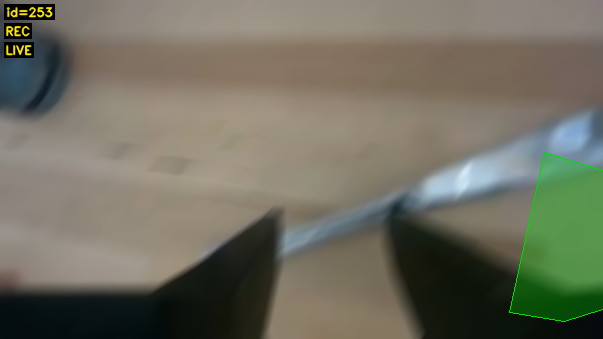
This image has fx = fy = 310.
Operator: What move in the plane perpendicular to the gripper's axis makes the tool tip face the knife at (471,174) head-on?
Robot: Right 6.4cm / up 0.7cm.
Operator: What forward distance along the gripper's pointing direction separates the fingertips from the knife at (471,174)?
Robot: 3.0cm.
